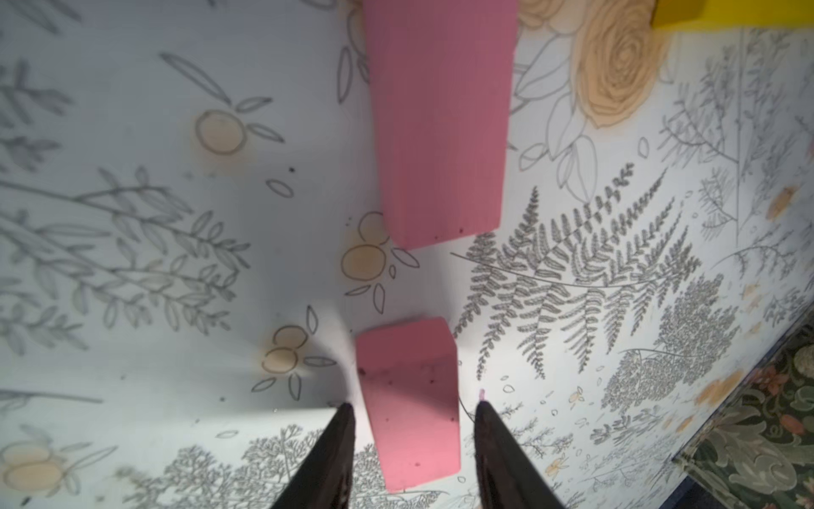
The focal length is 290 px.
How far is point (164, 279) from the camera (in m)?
0.06
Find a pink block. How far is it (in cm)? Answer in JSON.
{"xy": [408, 441], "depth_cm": 9.4}
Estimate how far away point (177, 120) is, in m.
0.06
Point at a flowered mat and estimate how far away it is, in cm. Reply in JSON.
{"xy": [175, 220], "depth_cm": 6.1}
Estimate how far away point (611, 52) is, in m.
0.08
